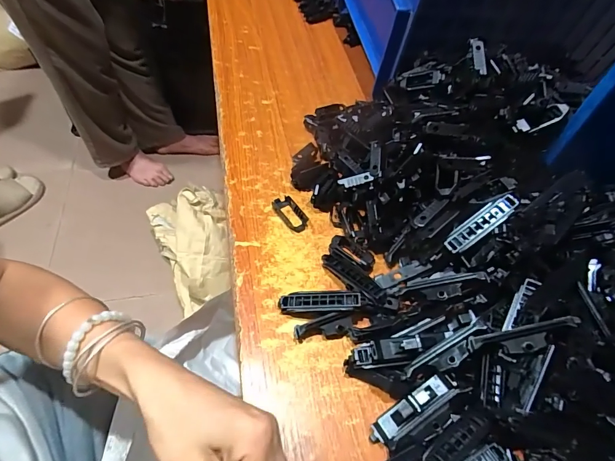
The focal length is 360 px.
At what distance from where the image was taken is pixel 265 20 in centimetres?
69.8

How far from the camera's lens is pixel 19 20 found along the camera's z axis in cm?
74.0

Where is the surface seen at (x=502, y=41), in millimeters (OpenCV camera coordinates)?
(241, -233, 450)

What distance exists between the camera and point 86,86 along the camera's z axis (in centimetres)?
88.2

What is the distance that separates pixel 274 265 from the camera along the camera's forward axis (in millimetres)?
381

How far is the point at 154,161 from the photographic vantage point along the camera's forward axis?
1.18 meters

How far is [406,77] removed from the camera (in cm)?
44.1

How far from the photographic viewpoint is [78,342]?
0.867ft

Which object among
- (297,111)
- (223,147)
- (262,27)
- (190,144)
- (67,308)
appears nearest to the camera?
(67,308)

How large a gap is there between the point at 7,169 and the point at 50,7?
0.59 metres

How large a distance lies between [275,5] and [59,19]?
0.44m

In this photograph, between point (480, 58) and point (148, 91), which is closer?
point (480, 58)

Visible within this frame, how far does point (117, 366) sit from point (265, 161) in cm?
29.7

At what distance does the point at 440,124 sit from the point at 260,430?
31.4 centimetres

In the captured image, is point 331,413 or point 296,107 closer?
point 331,413

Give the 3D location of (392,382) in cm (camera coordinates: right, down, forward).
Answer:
(7.0, 12.6, 30.1)

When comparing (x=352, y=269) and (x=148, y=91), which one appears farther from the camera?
(x=148, y=91)

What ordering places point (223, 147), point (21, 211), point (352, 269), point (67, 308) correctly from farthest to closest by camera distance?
point (21, 211) → point (223, 147) → point (352, 269) → point (67, 308)

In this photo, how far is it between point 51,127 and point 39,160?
0.431 ft

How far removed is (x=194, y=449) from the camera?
203 mm

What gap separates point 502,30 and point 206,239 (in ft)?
2.21

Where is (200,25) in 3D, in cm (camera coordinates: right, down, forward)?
(-38.5, -73.6, 130.8)

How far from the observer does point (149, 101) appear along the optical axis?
108.9cm
